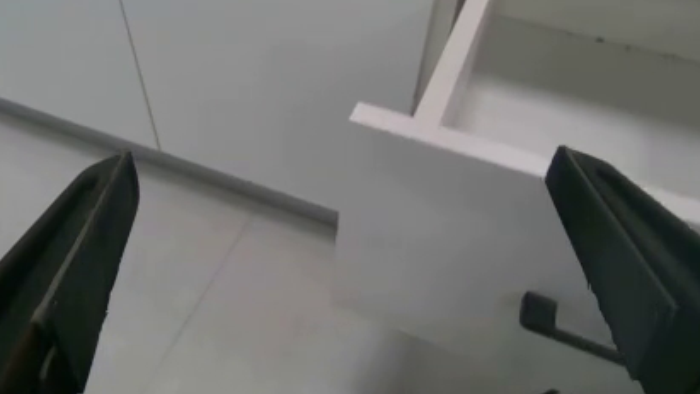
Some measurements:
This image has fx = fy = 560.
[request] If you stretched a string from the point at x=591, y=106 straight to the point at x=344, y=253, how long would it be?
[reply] 13.3 inches
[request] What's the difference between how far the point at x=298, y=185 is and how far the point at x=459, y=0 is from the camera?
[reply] 9.7 inches
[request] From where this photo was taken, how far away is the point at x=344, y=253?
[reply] 15.7 inches
